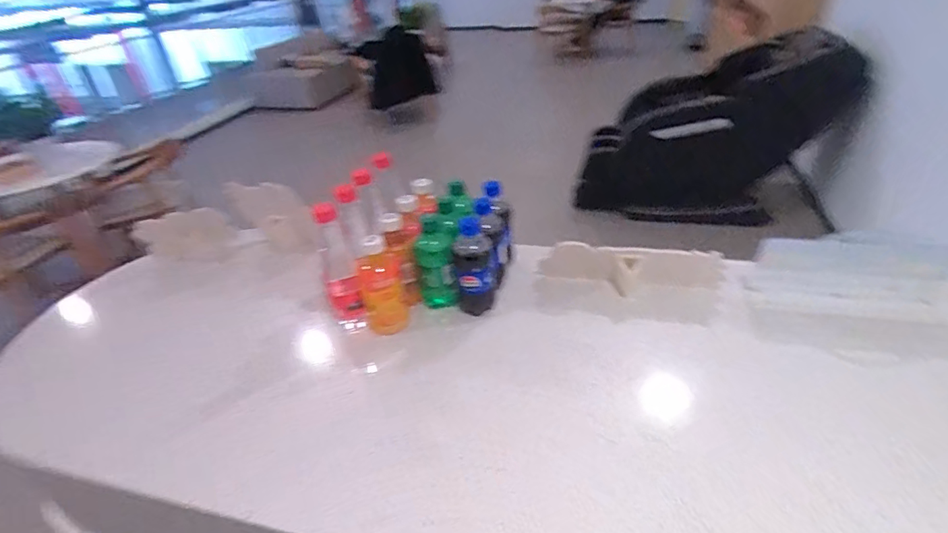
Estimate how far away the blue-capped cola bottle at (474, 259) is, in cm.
78.3
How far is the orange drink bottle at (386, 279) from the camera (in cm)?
75.1
